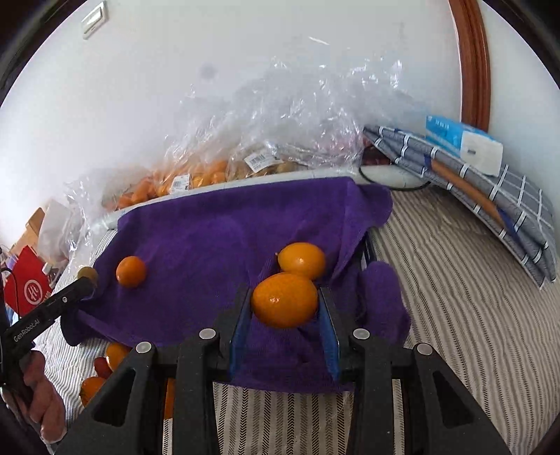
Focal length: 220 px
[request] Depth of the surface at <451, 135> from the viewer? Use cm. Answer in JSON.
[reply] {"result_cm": 22.0}
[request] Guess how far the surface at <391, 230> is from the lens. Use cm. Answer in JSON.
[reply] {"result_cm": 21.0}
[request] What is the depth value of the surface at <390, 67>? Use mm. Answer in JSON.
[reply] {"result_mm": 146}
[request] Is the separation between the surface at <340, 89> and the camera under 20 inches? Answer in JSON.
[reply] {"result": true}
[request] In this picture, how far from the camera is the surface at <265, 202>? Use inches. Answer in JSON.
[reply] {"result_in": 10.1}
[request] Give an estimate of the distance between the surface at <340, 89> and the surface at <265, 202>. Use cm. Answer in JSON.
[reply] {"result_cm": 17.3}
